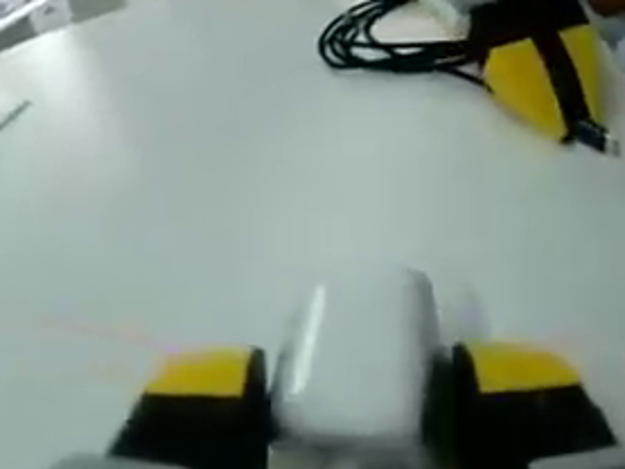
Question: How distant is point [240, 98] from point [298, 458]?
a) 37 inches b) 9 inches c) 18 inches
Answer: b) 9 inches

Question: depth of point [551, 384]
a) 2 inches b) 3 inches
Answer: b) 3 inches

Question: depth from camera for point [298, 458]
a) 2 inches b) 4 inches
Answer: b) 4 inches

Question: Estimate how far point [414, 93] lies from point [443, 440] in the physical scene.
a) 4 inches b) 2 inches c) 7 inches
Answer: c) 7 inches

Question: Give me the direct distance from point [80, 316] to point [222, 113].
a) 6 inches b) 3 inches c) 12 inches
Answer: a) 6 inches

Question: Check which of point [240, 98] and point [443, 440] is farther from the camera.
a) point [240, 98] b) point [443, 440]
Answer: a) point [240, 98]

